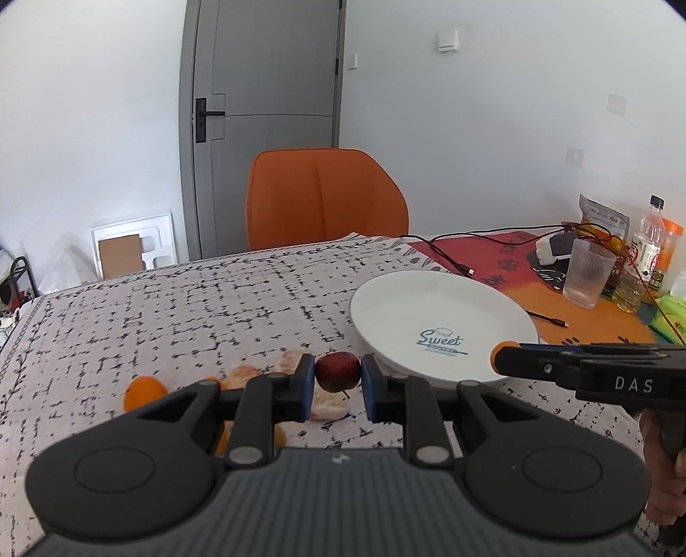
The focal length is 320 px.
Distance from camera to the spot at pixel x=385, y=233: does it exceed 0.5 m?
yes
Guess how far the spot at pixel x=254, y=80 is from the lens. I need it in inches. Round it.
Roughly 53 in from the viewpoint.
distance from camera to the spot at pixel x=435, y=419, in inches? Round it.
Around 3 in.
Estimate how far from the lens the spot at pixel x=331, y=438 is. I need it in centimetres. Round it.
About 22 cm.
